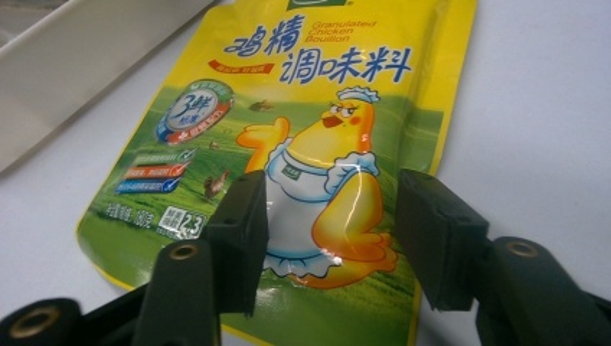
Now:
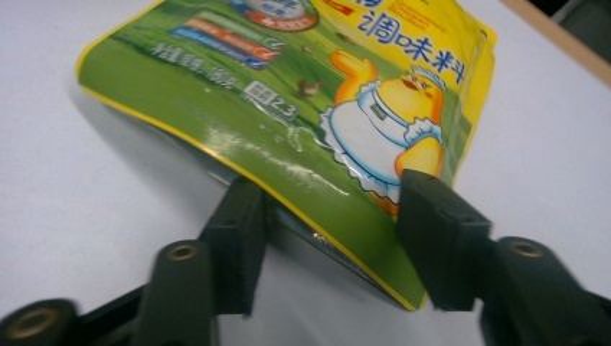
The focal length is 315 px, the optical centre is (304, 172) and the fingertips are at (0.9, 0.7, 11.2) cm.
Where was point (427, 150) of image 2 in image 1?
[353, 193]
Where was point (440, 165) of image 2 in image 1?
[376, 200]
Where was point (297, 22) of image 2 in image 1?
[208, 120]
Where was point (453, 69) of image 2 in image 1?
[389, 67]
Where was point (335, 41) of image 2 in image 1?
[245, 118]
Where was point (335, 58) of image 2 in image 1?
[242, 138]
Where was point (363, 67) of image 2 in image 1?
[273, 131]
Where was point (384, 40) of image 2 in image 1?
[306, 79]
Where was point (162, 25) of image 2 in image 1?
[112, 185]
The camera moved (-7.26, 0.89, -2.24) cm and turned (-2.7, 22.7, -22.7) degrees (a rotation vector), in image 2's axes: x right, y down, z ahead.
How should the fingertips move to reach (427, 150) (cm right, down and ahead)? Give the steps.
Same point in image 1: (353, 193)
Lens distortion: small
With the camera's turn undone = (353, 193) rotated by (2.7, -22.7, 22.7) degrees = (220, 171)
Shift in x = 220 - 427 = -207 px
Pixels from centre = 220 - 304 = -84 px
Depth = (focal length * move right - pixels from centre * move ahead) / shift = (315 * (-7.26) - (-84) * (-2.24)) / (-207) = (-2286.9 - 188.16) / (-207) = -2475.06 / (-207) = 12.0 cm
Right of the camera = (x - centre x) * depth / focal length = (427 - 304) * 12.0 / 315 = 4.7 cm
Down from the camera = (y - centre y) * depth / focal length = (150 - 172) * 12.0 / 315 = -0.8 cm
From the fingertips = (right, down, depth) - fingertips = (4.7, -0.8, 12.0) - (0.9, 0.7, 11.2) = (3.8, -1.5, 0.8) cm
Would closing now pinch that exact spot? maybe
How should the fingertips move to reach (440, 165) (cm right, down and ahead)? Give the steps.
Same point in image 1: (376, 200)
Lens distortion: small
With the camera's turn undone = (376, 200) rotated by (2.7, -22.7, 22.7) degrees = (239, 186)
Shift in x = 239 - 440 = -201 px
Pixels from centre = 239 - 304 = -65 px
Depth = (focal length * move right - pixels from centre * move ahead) / shift = (315 * (-7.26) - (-65) * (-2.24)) / (-201) = (-2286.9 - 145.6) / (-201) = -2432.5 / (-201) = 12.1 cm
Right of the camera = (x - centre x) * depth / focal length = (440 - 304) * 12.1 / 315 = 5.2 cm
Down from the camera = (y - centre y) * depth / focal length = (165 - 172) * 12.1 / 315 = -0.3 cm
From the fingertips = (right, down, depth) - fingertips = (5.2, -0.3, 12.1) - (0.9, 0.7, 11.2) = (4.3, -1.0, 0.9) cm
Would closing now pinch that exact spot? maybe
